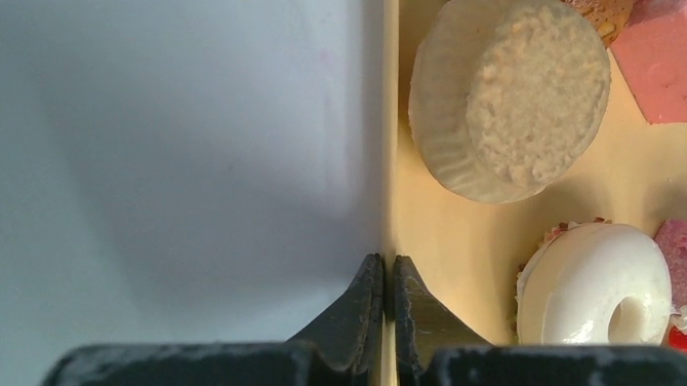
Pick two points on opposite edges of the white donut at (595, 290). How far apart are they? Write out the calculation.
Physical span ≈ 5.5 cm
Edge pixels: (518, 283), (670, 283)
Span in the image = 670 - 518 = 152 px
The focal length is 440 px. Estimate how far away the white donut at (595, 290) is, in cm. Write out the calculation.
Distance from the camera = focal length * physical span / span in the image = 440 * 5.5 / 152 = 15.9 cm
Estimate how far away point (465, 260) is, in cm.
16.2
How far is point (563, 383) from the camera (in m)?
0.032
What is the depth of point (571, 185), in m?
0.179
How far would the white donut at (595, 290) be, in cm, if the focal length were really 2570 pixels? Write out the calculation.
Distance from the camera = focal length * physical span / span in the image = 2570 * 5.5 / 152 = 93.0 cm
